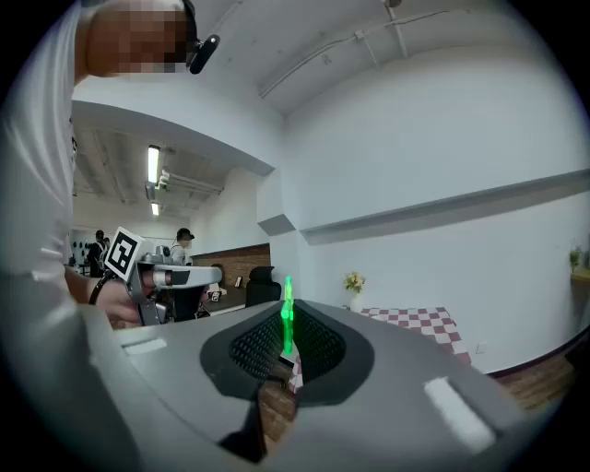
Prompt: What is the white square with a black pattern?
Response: It's a fiducial marker, like those used for tracking.

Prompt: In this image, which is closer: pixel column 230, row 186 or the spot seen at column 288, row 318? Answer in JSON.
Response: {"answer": "spot seen at column 288, row 318"}

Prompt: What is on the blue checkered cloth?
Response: The checkered cloth isn't blue; it's reddish and white, with a vase of flowers by it.

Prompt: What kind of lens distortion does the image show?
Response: Wide fisheye distortion with dark corners.

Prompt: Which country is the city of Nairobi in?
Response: Nairobi is in Kenya.

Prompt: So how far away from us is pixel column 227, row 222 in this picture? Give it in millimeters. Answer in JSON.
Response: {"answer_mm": 2520}

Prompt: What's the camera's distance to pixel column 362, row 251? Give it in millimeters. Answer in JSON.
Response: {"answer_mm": 1081}

